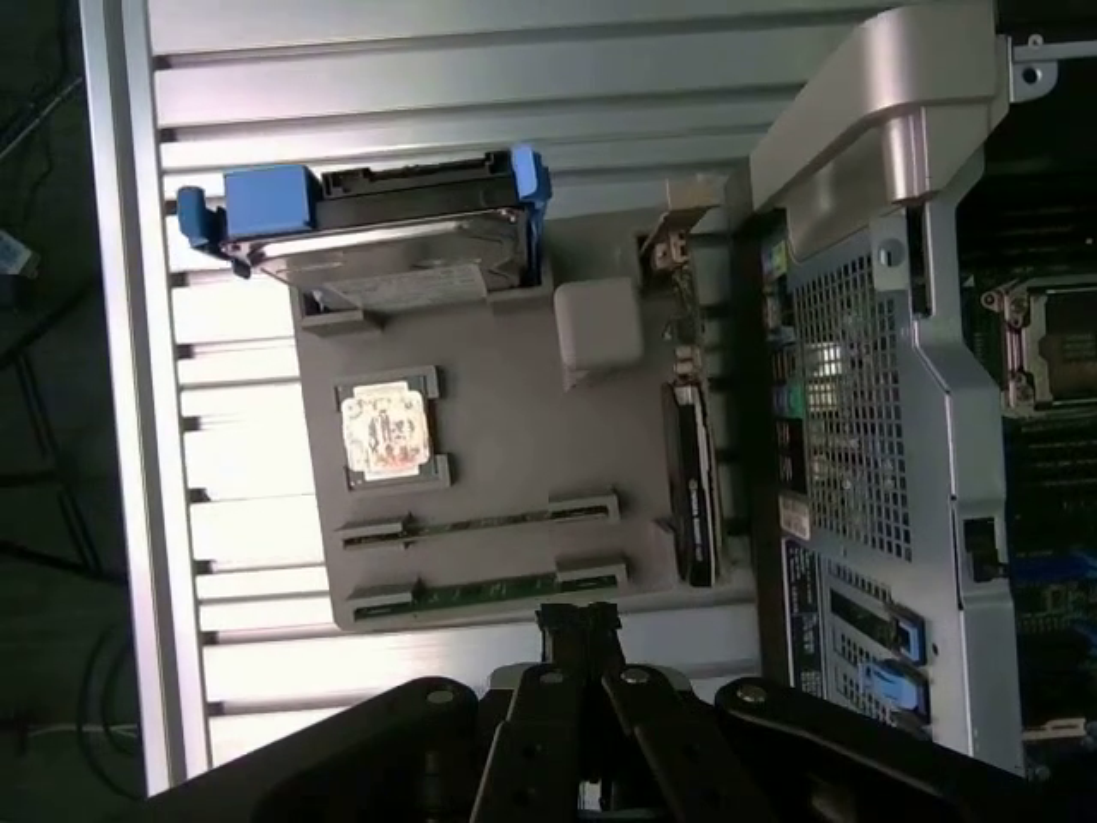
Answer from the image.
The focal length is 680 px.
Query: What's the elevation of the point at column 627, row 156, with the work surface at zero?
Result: 0.000 meters
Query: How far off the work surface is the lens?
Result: 0.368 meters
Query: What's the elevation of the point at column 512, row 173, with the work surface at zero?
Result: 0.152 meters
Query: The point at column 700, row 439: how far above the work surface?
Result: 0.076 meters
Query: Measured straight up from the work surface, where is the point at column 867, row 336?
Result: 0.116 meters
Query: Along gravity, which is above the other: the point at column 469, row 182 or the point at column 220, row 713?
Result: the point at column 469, row 182
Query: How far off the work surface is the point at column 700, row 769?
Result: 0.287 meters
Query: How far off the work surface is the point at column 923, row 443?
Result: 0.147 meters
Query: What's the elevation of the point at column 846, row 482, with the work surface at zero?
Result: 0.088 meters
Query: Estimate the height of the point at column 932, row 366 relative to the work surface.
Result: 0.152 meters
